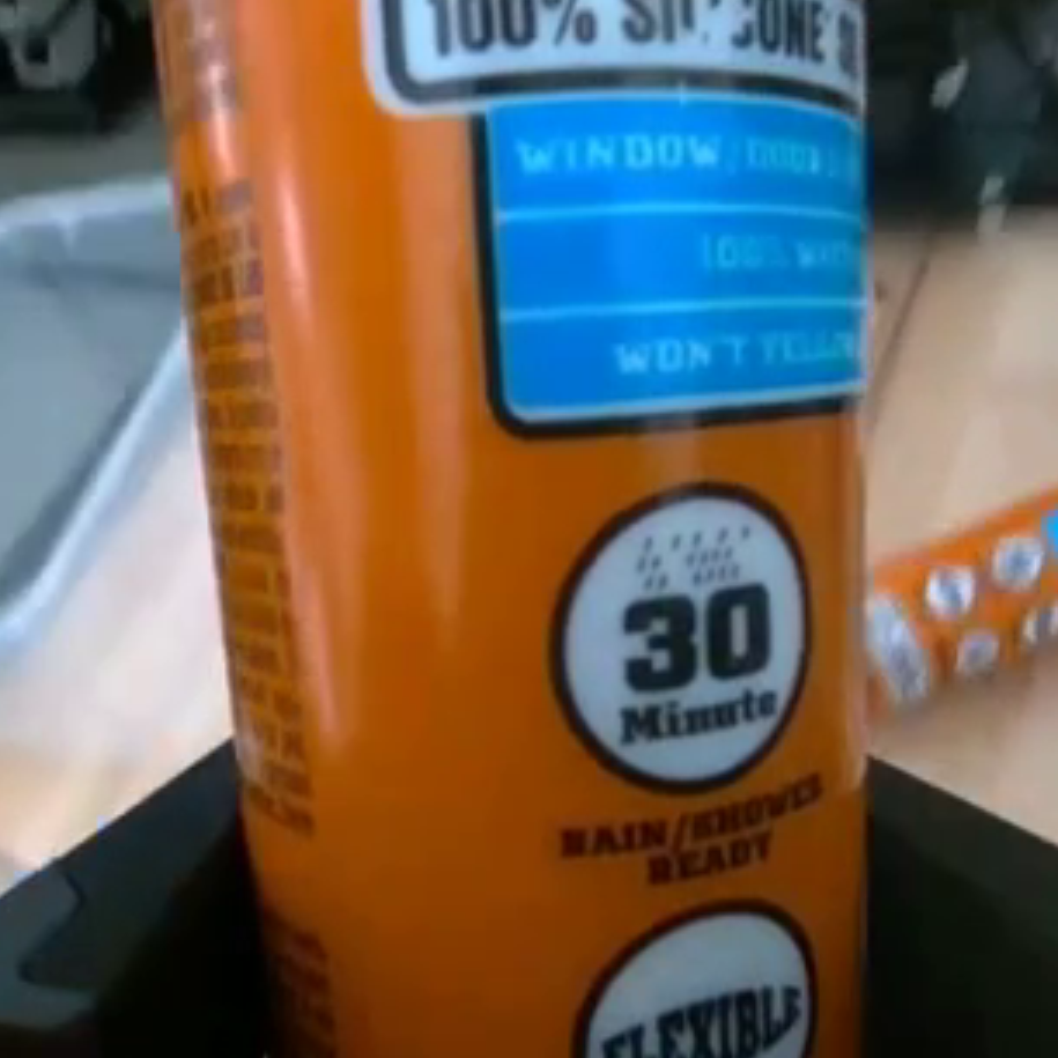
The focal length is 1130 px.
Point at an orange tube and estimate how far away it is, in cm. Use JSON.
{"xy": [518, 147], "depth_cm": 6.2}
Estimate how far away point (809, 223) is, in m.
0.069
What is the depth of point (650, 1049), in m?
0.071
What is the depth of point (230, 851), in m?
0.080
